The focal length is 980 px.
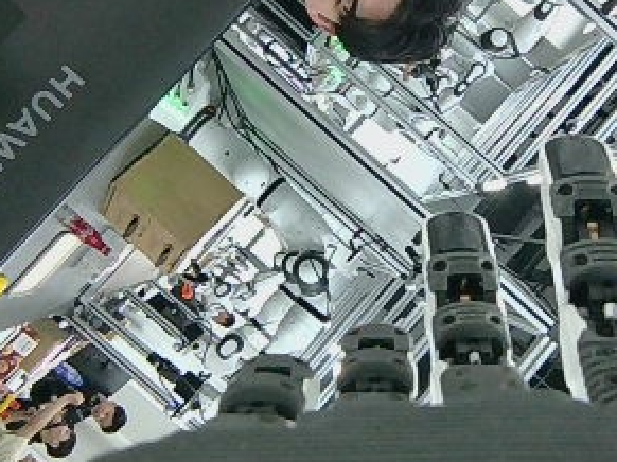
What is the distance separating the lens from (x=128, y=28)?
65.5cm

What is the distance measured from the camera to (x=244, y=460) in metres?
0.11

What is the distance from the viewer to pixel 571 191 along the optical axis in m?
0.22

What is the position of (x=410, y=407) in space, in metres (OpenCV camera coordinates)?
(0.013, 0.022, 0.126)

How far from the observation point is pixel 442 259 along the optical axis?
10.10 inches

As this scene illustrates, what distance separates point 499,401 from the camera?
113 millimetres

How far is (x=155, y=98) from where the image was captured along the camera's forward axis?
2.163ft

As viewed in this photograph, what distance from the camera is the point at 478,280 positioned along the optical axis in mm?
253

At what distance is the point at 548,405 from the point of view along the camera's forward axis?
0.11m

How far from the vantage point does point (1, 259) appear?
0.65m
